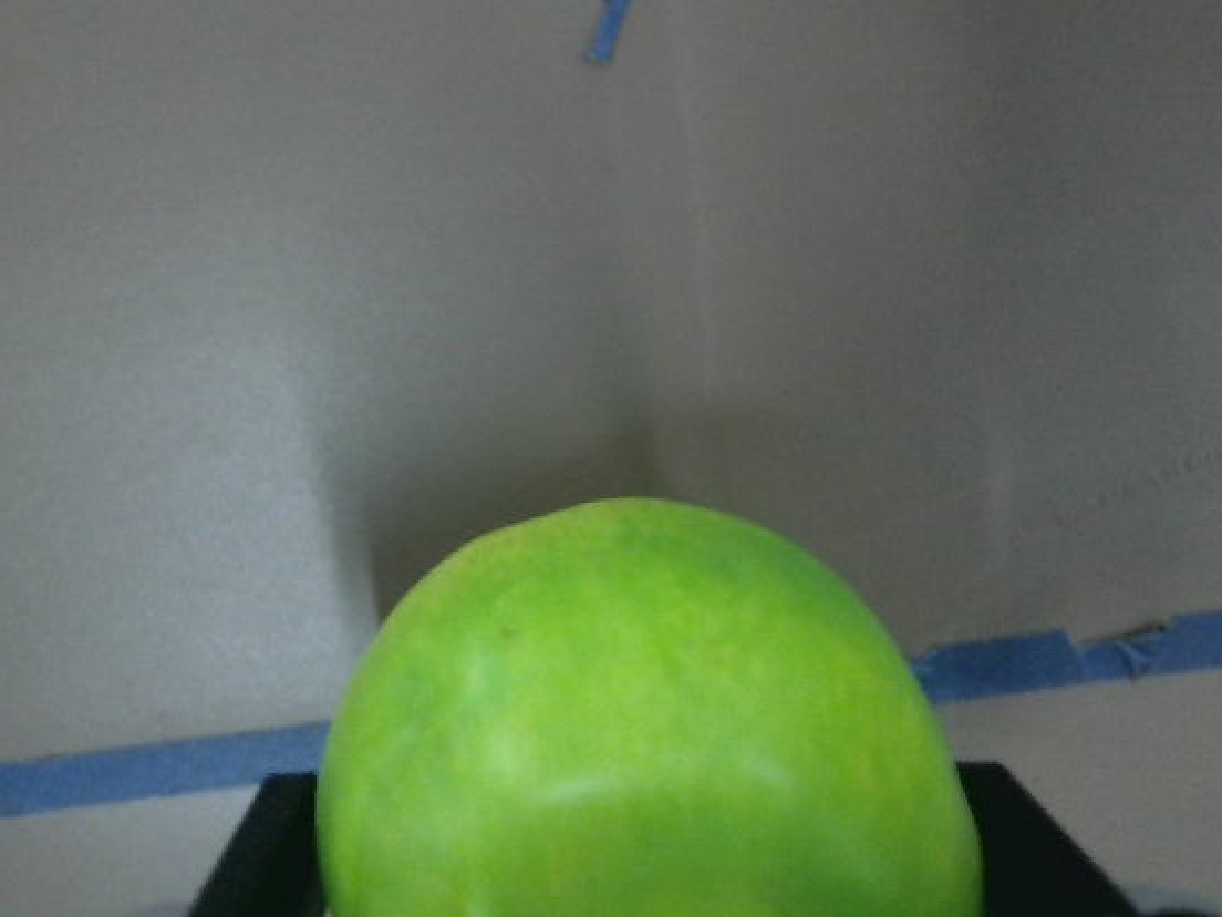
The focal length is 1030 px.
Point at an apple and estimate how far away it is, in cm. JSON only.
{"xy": [627, 732], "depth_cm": 12.1}
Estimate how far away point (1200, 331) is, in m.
0.148
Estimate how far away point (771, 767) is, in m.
0.120
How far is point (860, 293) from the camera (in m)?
0.149
